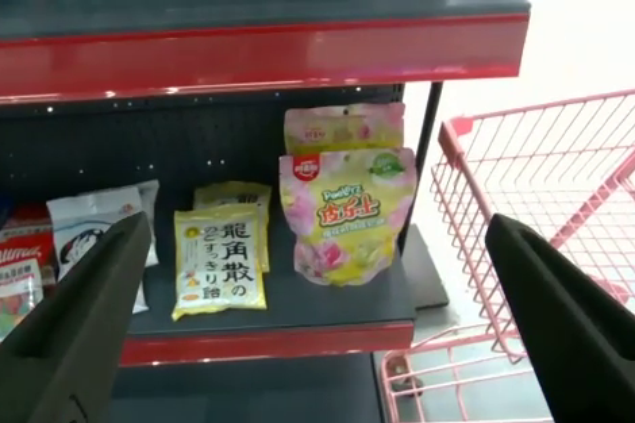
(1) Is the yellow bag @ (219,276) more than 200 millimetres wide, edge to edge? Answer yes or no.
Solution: no
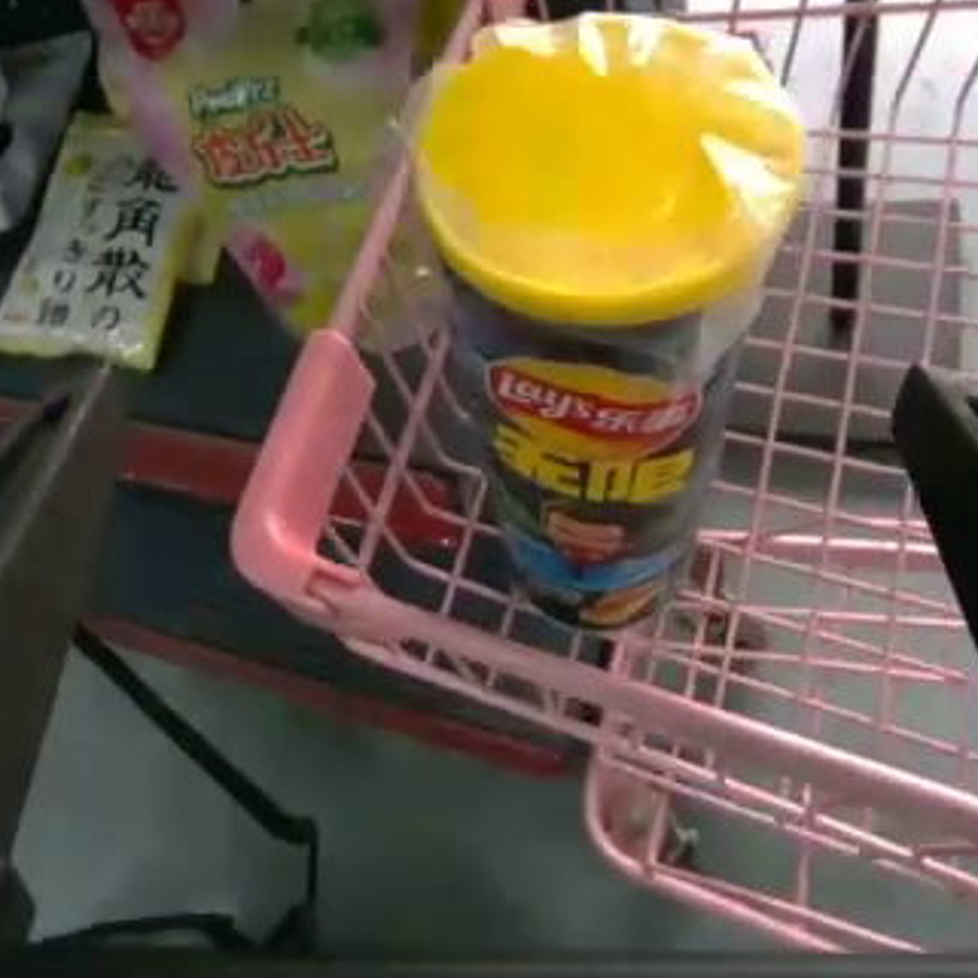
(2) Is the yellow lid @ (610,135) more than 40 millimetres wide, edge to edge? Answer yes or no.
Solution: yes
